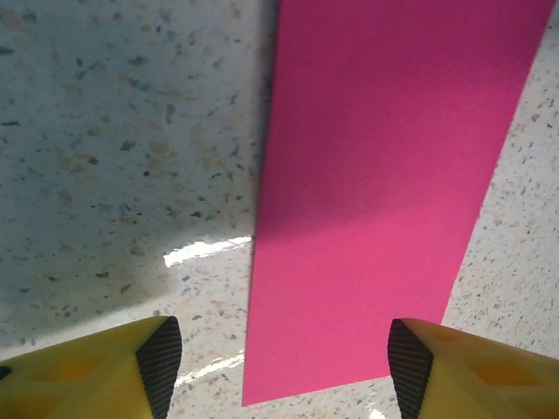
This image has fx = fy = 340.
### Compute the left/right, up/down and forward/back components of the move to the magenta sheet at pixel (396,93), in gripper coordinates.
right 3.7 cm; up 5.6 cm; forward 5.2 cm

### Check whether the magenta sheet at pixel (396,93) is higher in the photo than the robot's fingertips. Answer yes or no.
yes

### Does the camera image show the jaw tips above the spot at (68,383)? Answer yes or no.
yes

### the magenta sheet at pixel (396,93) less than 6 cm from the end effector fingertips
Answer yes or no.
no

